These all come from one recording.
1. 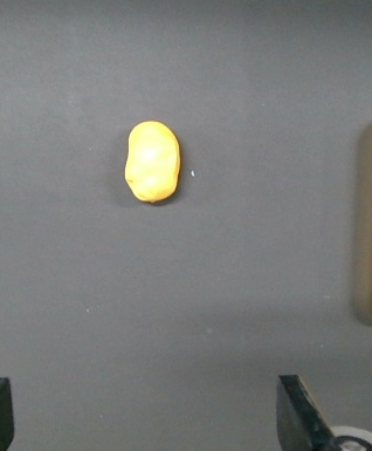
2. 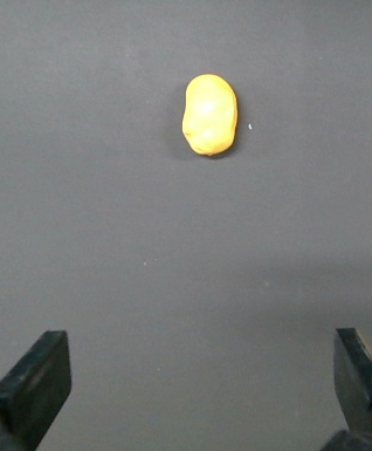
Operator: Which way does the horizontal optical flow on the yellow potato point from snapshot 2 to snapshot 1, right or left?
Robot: left
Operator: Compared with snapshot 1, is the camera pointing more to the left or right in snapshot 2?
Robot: left
